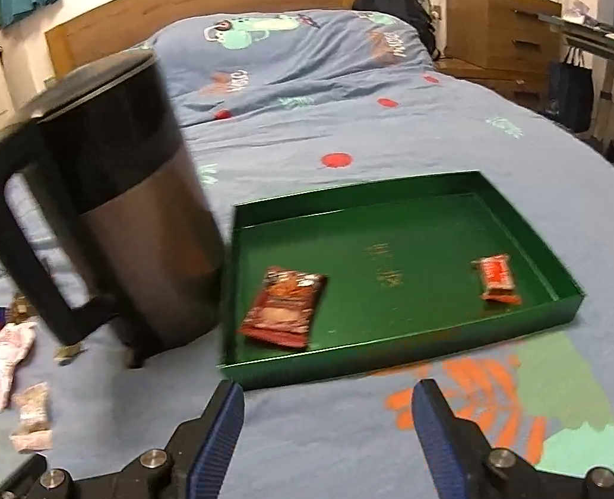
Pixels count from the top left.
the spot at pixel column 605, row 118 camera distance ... 1.289 metres
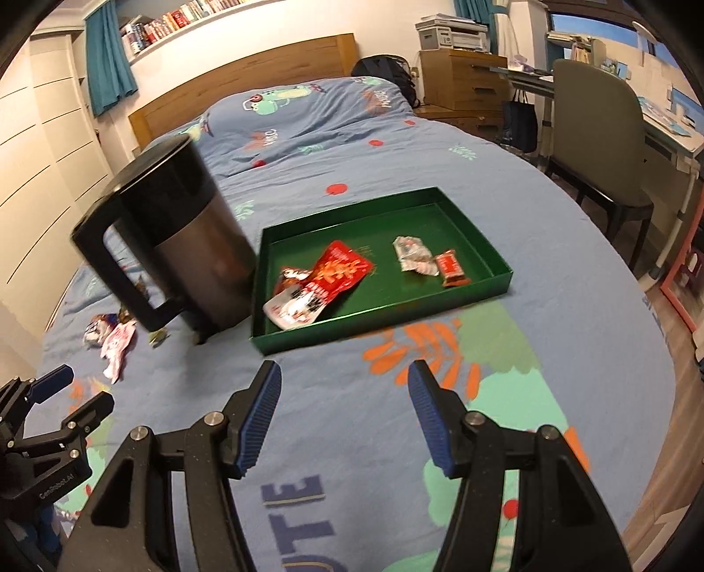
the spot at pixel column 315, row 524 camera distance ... 0.169 metres
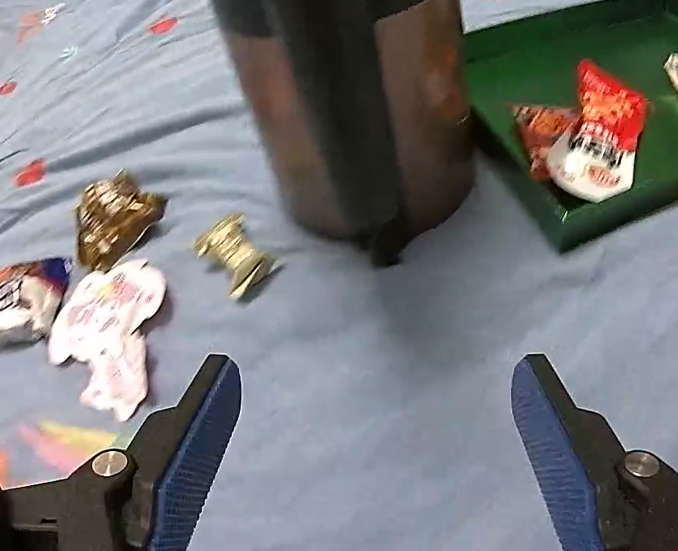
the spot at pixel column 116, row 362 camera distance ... 0.300 metres
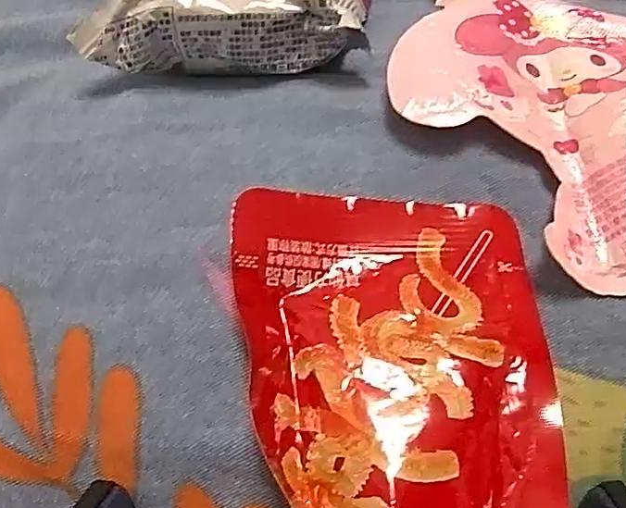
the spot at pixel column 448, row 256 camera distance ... 0.115 metres
